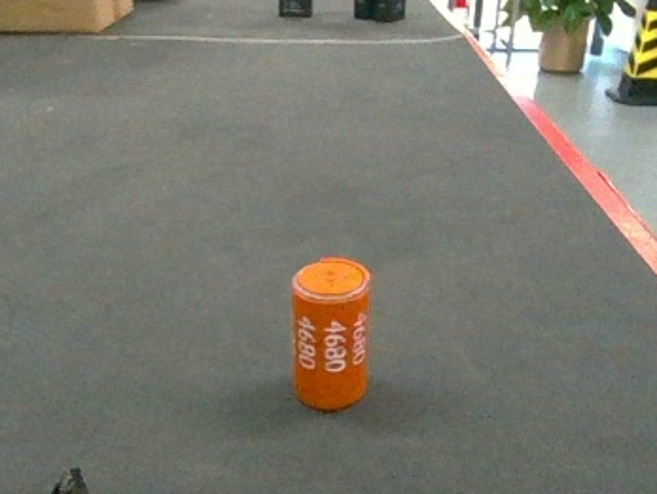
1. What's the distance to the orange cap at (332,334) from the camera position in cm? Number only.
42.8
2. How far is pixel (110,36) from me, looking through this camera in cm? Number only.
153.3
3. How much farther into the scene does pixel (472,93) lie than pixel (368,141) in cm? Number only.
21.2
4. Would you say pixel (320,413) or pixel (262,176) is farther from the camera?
pixel (262,176)
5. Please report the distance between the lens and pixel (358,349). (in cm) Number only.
44.4
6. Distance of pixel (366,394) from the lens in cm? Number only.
46.8
